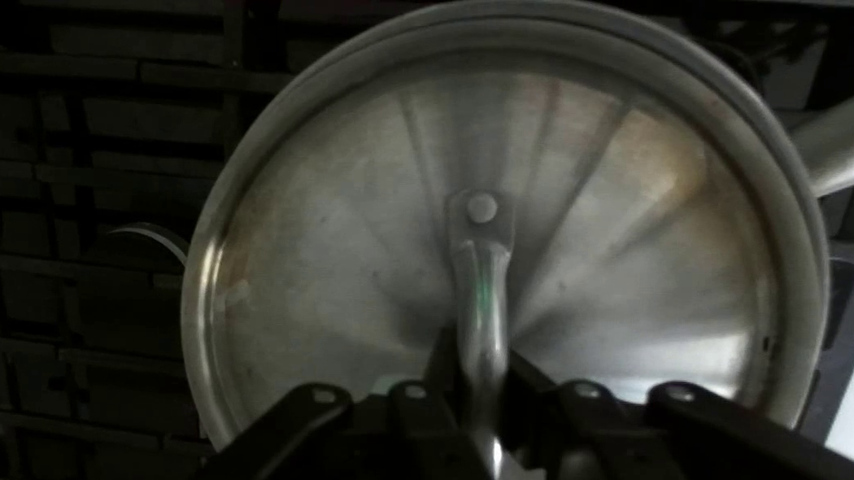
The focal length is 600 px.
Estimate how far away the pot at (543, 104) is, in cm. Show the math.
Actual span: about 17.6 cm
Edge pixels: (195, 230), (816, 205)
Span in pixels = sqrt((816 - 195)^2 + (230 - 205)^2) = 622 px
Depth = focal length * actual span / span in pixels = 600 * 17.6 / 622 = 17.0 cm
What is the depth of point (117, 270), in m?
0.329
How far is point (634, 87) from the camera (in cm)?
16.1
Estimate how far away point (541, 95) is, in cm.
16.5
